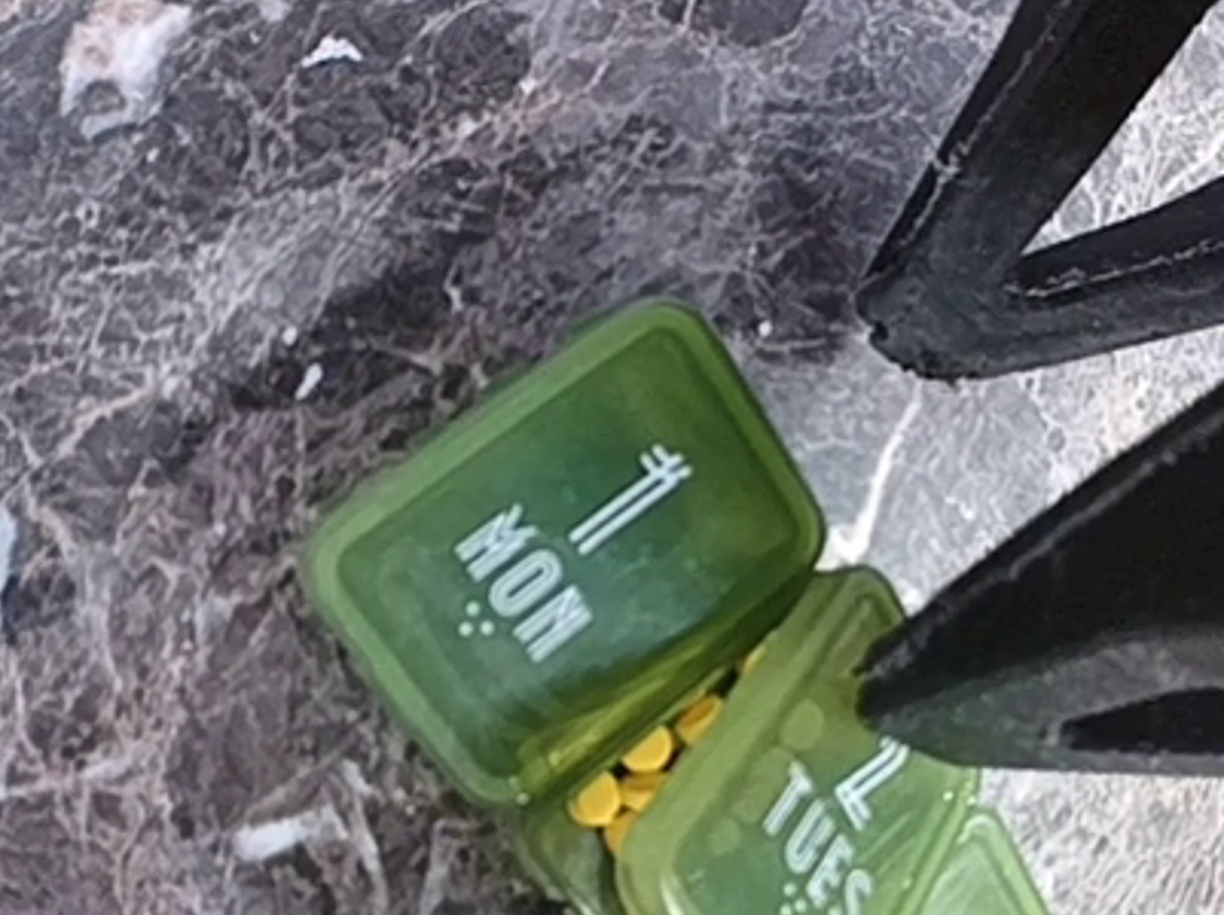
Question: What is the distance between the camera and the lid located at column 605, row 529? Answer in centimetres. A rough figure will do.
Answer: I'd say 8 cm.

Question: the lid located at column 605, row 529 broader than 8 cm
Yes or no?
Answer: no

